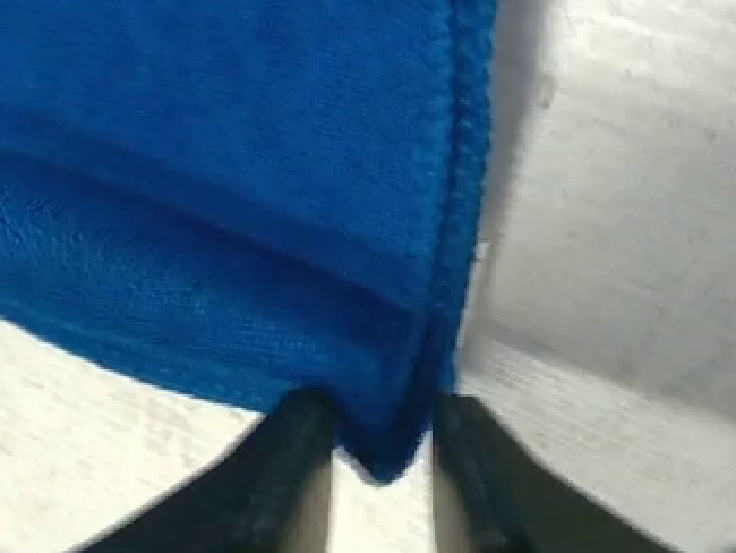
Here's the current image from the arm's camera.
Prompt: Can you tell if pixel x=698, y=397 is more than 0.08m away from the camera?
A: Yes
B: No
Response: A

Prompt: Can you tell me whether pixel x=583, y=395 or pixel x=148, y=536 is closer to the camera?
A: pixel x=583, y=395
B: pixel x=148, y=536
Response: B

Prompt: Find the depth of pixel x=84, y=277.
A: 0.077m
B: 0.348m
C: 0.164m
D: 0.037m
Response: C

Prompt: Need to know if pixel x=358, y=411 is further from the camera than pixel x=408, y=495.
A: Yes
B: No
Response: B

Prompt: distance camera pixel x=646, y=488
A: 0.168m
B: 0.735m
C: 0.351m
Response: A

